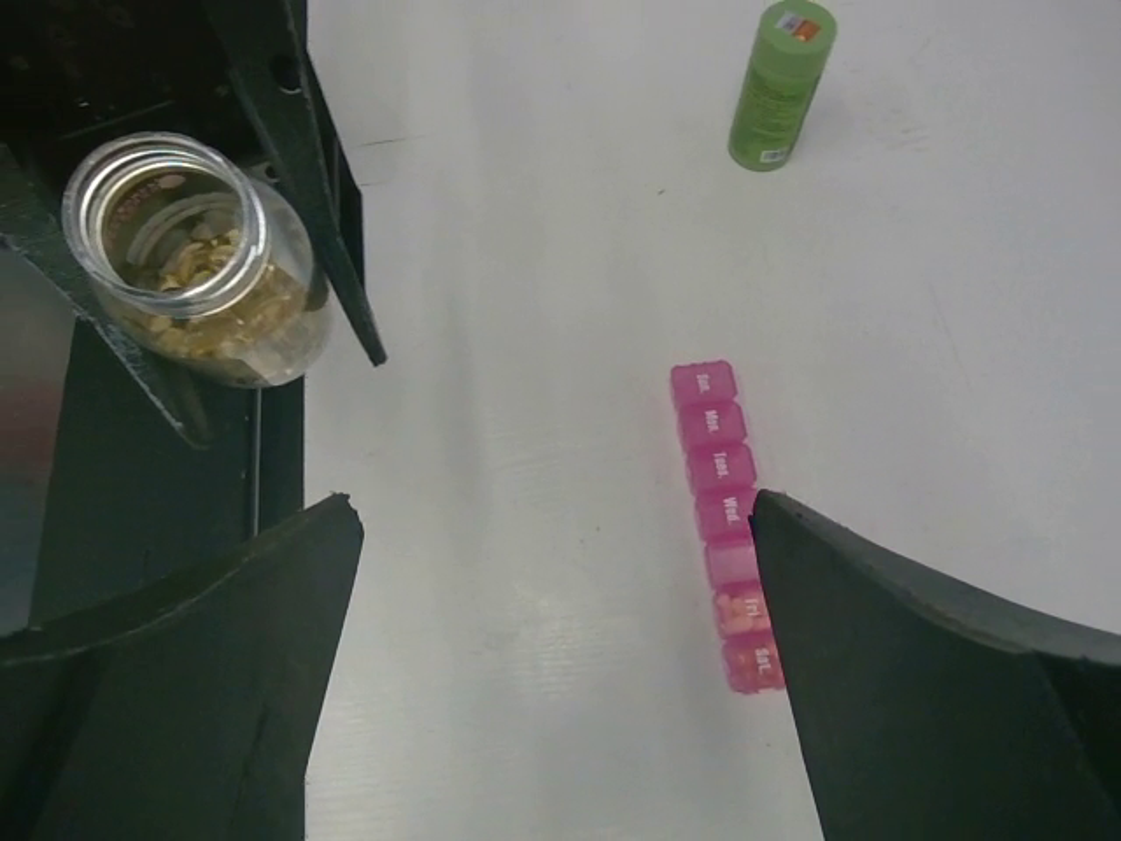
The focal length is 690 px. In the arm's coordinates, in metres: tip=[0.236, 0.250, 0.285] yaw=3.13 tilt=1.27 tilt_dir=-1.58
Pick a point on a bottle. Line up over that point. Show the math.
Bottle: at (796, 35)
Where the gripper would land: (570, 633)
Gap right in the picture: about 0.146 m
Gap up in the picture: about 0.348 m
Picture right, in the arm's axes = (cos(yaw), sin(yaw)) = (cos(3.13), sin(3.13)) = (-1.000, 0.012)
Picture up, in the arm's axes = (-sin(yaw), cos(yaw)) = (-0.012, -1.000)
Move = gap right * picture right + gap up * picture up = 0.146 * (-1.000, 0.012) + 0.348 * (-0.012, -1.000) = (-0.150, -0.346) m
Goal = tip + move = (0.236, 0.250) + (-0.150, -0.346) = (0.086, -0.096) m
Distance to move = sqrt((-0.150)^2 + (-0.346)^2) = 0.377 m
Already lined up (within 0.02 m)? 0.377 >= 0.02, so no
